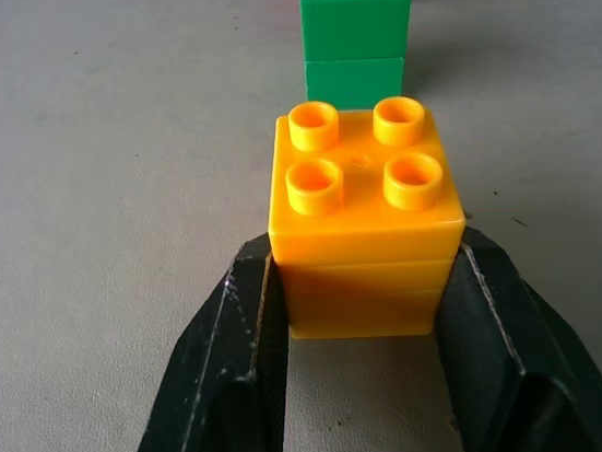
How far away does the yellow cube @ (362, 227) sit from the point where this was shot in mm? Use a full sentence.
The yellow cube @ (362, 227) lies at roughly 70 millimeters from the camera.
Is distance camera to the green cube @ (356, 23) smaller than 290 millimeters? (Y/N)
Y
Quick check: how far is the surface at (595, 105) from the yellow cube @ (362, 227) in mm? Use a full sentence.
A string stretched from the surface at (595, 105) to the yellow cube @ (362, 227) would measure 120 millimeters.
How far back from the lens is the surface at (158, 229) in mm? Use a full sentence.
The z-distance from the camera to the surface at (158, 229) is 122 millimeters.
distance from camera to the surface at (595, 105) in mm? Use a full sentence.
The estimated depth of the surface at (595, 105) from the camera is 139 millimeters.
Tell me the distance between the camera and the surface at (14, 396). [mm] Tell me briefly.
The depth of the surface at (14, 396) is 98 millimeters.
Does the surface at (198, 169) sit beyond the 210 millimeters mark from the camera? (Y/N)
N
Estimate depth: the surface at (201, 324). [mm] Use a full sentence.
The estimated depth of the surface at (201, 324) from the camera is 68 millimeters.
